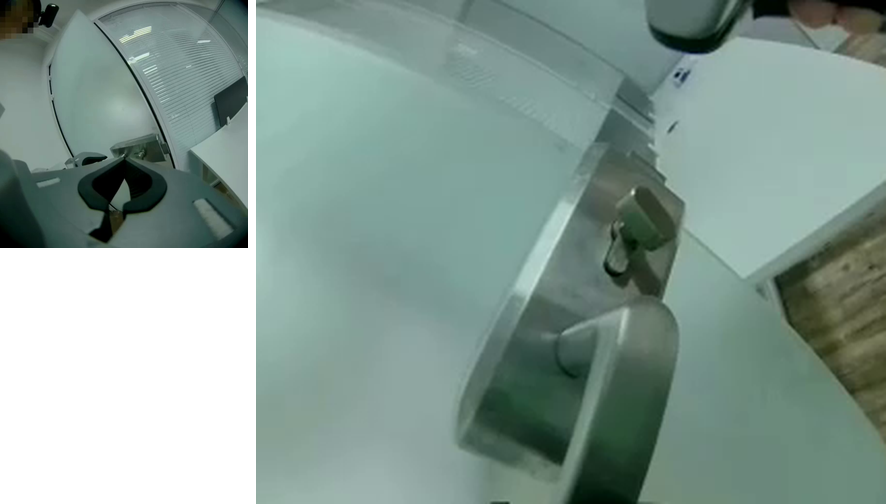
Find the distance between the handle at pixel (x=600, y=434) and the camera.
A: 4.2 cm
B: 7.7 cm
B
Find the distance between the spot at (x=773, y=104) and the camera.
A: 106.9 cm
B: 68.4 cm
B
Find the distance between the spot at (x=414, y=199) and the camera.
A: 102.3 cm
B: 48.4 cm
B
Find the distance between the spot at (x=306, y=106) and the camera.
A: 49.4 cm
B: 26.8 cm
A
Find the distance between the spot at (x=445, y=366) and the camera.
A: 48.4 cm
B: 34.2 cm
B
Find the distance between the spot at (x=765, y=214) and the camera.
A: 49.8 cm
B: 86.3 cm
C: 28.7 cm
D: 149.5 cm
A
